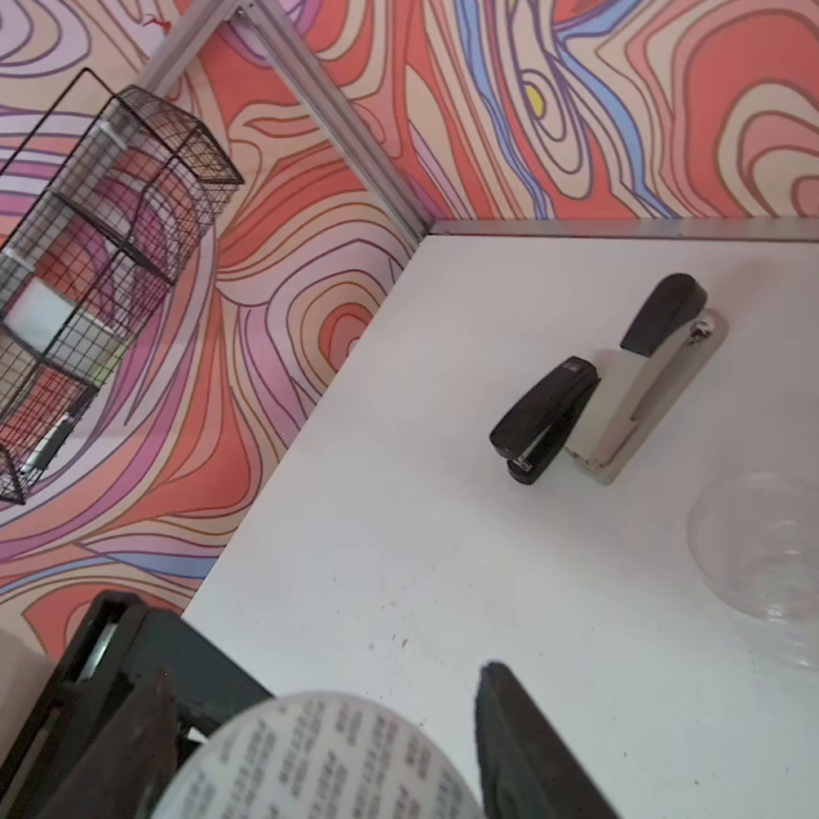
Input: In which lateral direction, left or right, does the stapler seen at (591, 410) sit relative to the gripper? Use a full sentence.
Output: To center on the stapler seen at (591, 410), the arm must translate right.
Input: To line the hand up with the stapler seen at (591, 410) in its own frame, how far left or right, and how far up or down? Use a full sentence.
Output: To line the gripper up with the stapler seen at (591, 410) in its own frame, it should move 19.4cm to the right and 11.6cm down.
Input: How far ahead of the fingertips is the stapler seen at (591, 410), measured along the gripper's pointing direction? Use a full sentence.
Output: Ignoring sideways offset, the stapler seen at (591, 410) is ahead of the fingertips along the approach axis by 30.5cm.
